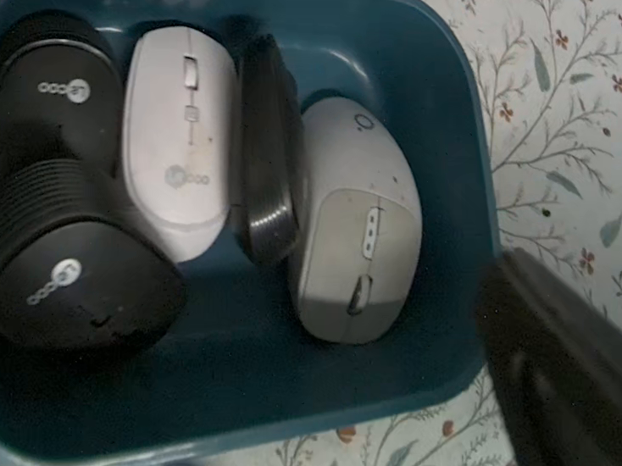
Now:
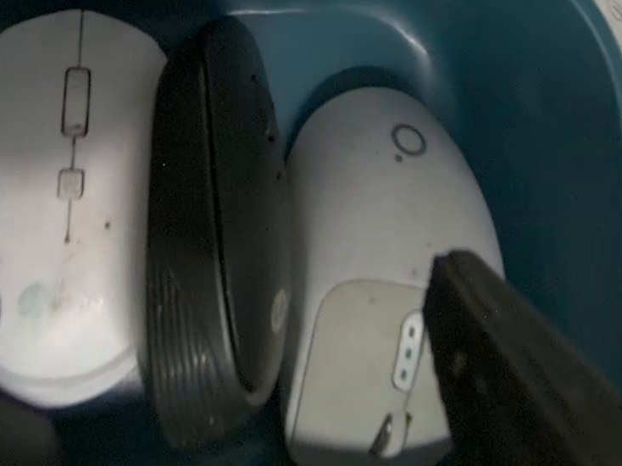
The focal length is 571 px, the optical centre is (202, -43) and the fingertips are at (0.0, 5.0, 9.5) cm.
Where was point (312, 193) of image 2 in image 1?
[312, 145]
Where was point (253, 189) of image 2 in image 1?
[292, 120]
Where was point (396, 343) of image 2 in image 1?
[363, 226]
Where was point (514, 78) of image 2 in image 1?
[420, 90]
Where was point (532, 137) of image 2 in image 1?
[429, 119]
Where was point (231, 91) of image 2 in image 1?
[278, 68]
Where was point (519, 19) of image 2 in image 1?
[420, 49]
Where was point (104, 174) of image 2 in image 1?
[207, 112]
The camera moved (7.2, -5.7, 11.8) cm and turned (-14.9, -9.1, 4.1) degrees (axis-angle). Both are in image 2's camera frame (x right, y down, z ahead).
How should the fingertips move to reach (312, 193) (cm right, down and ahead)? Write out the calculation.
Match in image 1: (312, 145)
Lens distortion: small
Corrected for the turn = (312, 145) rotated by (14.9, 9.1, -4.1) degrees = (410, -17)
Disparity in y = -17 - 193 = -210 px
Pixels from centre = -17 - (-43) = 26 px
Depth = (focal length * move down - pixels from centre * move ahead) / disparity = (571 * (-5.7) - 26 * 11.8) / (-210) = (-3254.7 - 306.8) / (-210) = -3561.5 / (-210) = 17.0 cm
Right of the camera ~ 3.3 cm
Down from the camera ~ 6.6 cm
Offset = (right, down, depth) - fingertips = (3.3, 6.6, 17.0) - (0.0, 5.0, 9.5) = (3.3, 1.6, 7.5) cm
Would the fingertips close on that exact spot? no
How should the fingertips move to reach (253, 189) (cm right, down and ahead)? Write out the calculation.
Match in image 1: (292, 120)
Lens distortion: small
Corrected for the turn = (292, 120) rotated by (14.9, 9.1, -4.1) degrees = (390, -40)
Disparity in y = -40 - 189 = -229 px
Pixels from centre = -40 - (-43) = 3 px
Depth = (focal length * move down - pixels from centre * move ahead) / disparity = (571 * (-5.7) - 3 * 11.8) / (-229) = (-3254.7 - 35.4) / (-229) = -3290.1 / (-229) = 14.4 cm
Right of the camera ~ 1.3 cm
Down from the camera ~ 5.5 cm
Offset = (right, down, depth) - fingertips = (1.3, 5.5, 14.4) - (0.0, 5.0, 9.5) = (1.3, 0.5, 4.9) cm
Would the fingertips close on that exact spot? no
